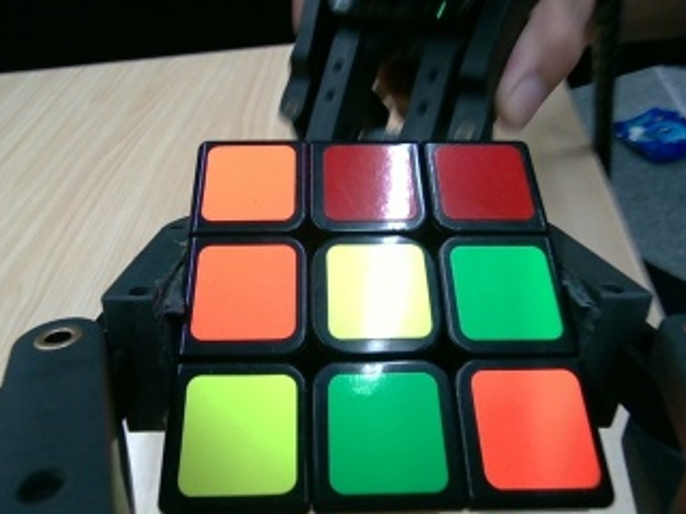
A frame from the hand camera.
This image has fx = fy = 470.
**Question:** does point (258, 243) sit further than 0.065 meters away from the lens
**Answer:** yes

**Question:** Pick the nearer of point (644, 142) and point (590, 268).
**Answer:** point (590, 268)

**Question:** When you look at this picture and think about how far things are from the camera, which would you say is nearer, point (657, 110) or point (363, 146)?
**Answer:** point (363, 146)

**Question:** What distance separates point (397, 407) from the camera, in m?
**Answer:** about 0.071 meters

**Question:** Measure point (590, 268) to point (258, 243), straight line. Give it in m.
**Answer:** about 0.059 meters

**Question:** I need the actual distance from point (644, 142) to point (397, 407), not the on-screen one. Give it in m.
**Answer:** about 1.459 meters

